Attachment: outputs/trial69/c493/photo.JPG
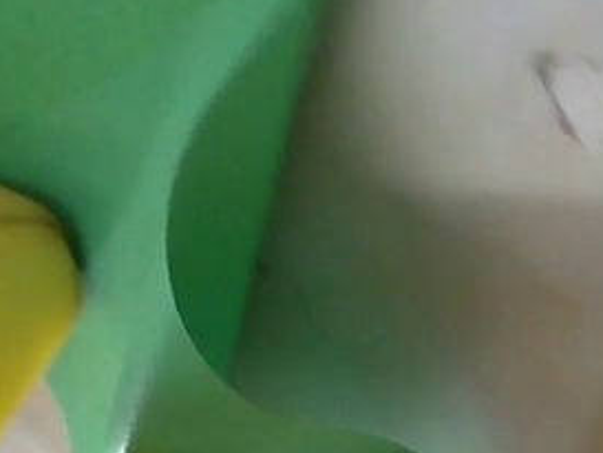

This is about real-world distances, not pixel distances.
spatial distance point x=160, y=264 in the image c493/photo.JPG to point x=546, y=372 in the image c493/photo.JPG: 48 mm.
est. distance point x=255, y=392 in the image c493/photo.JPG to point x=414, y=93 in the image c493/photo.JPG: 51 mm.
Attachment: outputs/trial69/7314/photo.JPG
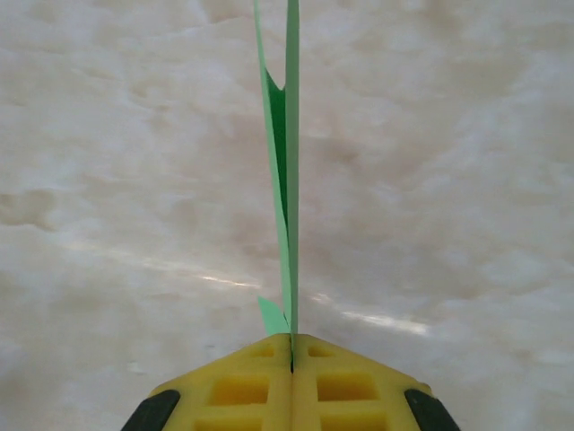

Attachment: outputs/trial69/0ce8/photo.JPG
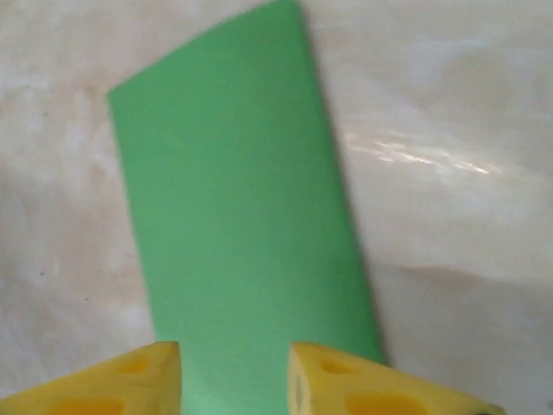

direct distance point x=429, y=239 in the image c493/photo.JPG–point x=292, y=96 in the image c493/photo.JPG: 20 mm.
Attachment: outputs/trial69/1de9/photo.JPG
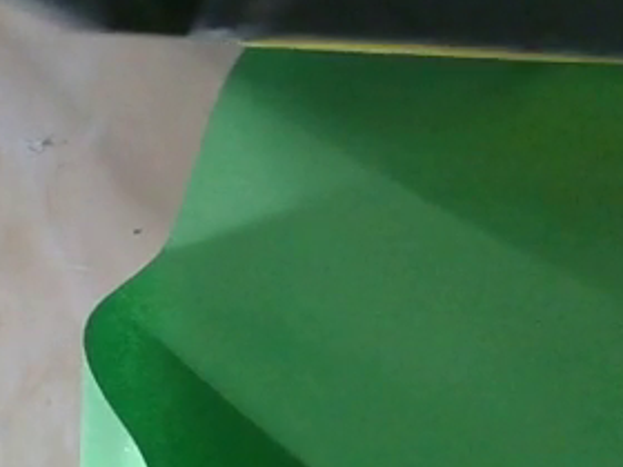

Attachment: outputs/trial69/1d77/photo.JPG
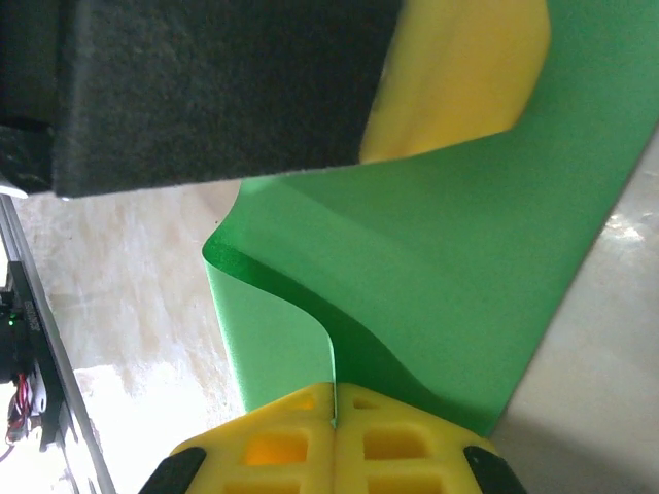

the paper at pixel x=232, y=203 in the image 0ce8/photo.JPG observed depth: 179 mm.
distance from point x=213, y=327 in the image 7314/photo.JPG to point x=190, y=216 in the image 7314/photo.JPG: 73 mm.
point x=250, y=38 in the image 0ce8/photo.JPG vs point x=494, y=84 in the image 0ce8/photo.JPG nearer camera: Point x=494, y=84 in the image 0ce8/photo.JPG.
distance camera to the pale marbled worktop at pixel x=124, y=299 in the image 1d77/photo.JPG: 214 mm.
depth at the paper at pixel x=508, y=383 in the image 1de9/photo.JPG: 107 mm.
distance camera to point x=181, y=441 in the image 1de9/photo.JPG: 123 mm.
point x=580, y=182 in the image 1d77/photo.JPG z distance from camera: 70 mm.
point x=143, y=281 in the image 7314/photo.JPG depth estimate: 227 mm.
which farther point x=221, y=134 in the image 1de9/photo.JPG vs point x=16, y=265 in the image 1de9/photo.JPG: Point x=16, y=265 in the image 1de9/photo.JPG.
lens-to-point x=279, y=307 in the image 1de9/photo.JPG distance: 128 mm.
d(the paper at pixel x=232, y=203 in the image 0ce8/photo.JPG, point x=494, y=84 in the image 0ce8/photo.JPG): 93 mm.
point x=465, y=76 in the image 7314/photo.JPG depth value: 251 mm.
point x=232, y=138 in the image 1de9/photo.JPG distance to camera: 141 mm.
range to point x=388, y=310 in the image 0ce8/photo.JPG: 154 mm.
